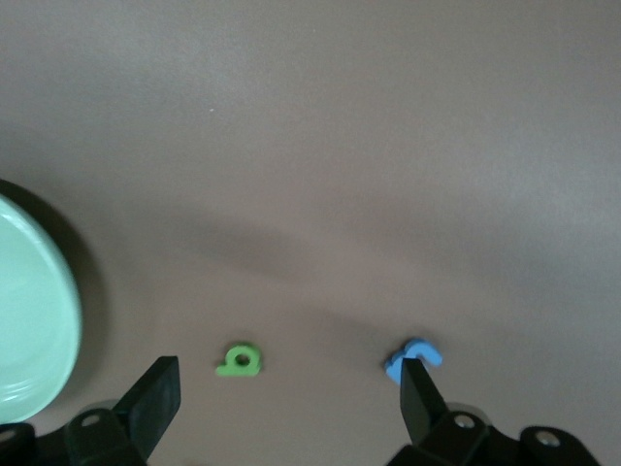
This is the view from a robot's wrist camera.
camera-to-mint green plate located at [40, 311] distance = 281 mm.
